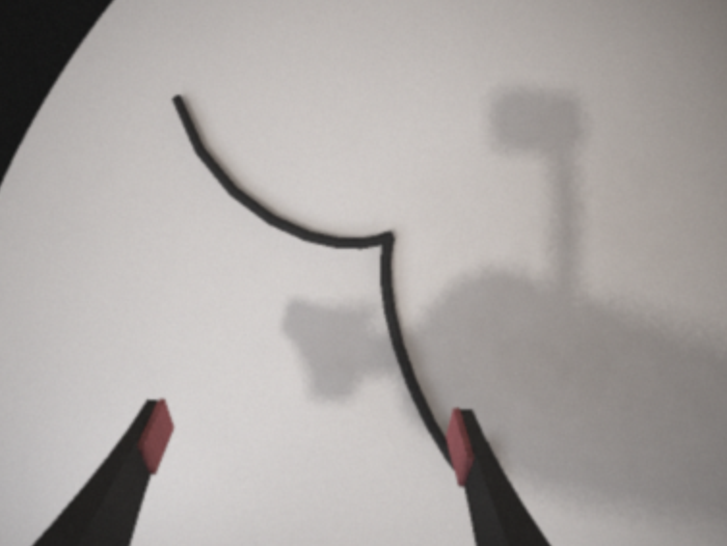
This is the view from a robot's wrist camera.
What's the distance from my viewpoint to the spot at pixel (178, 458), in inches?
7.1 in, roughly.
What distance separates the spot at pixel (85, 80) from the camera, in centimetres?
Roughly 20.4 cm from the viewpoint.
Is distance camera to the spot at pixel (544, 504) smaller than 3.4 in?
no
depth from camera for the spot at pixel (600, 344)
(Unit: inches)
That's 8.3 in.
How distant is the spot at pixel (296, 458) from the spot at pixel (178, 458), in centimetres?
Roughly 5.9 cm in a straight line.
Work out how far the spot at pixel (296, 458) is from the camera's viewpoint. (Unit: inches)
Estimated at 7.3 in.
